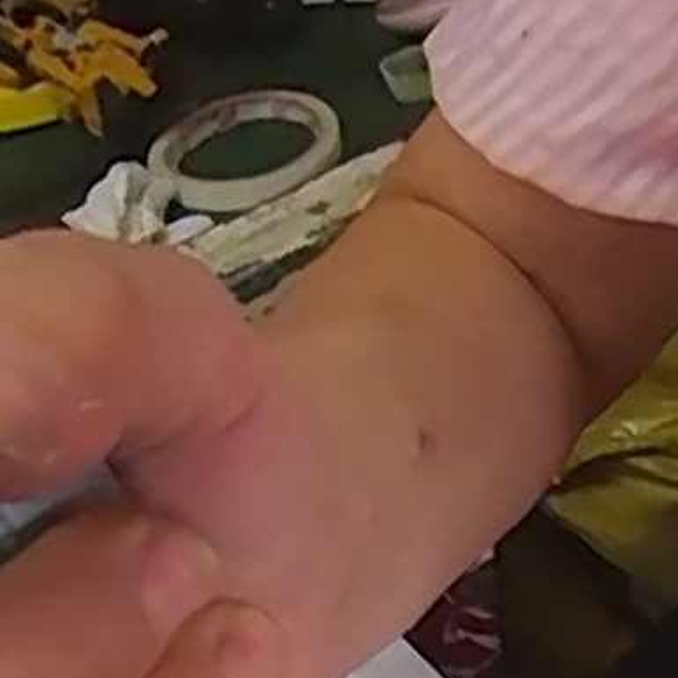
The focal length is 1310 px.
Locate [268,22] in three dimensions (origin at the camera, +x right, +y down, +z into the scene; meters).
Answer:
(-0.040, -0.181, 0.778)

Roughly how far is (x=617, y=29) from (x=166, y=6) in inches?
19.73

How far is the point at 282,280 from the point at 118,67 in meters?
0.20

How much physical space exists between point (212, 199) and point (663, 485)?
0.28 m

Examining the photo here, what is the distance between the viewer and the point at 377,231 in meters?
0.36

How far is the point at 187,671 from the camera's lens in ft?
0.46

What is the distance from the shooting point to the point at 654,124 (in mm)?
305

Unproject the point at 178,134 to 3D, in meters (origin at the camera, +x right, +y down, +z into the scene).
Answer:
(-0.082, -0.104, 0.689)

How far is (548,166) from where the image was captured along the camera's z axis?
32.0 centimetres

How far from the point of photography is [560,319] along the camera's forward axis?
1.192 ft

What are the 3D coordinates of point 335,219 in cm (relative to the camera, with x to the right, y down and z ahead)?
(-0.1, -5.3, 59.9)

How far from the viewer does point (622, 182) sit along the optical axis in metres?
0.32

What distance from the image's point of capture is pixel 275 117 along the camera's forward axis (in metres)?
0.70

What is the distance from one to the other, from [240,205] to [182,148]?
7.4 centimetres

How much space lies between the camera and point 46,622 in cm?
12.9

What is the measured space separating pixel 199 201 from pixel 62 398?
1.718 feet

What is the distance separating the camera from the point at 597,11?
0.30m
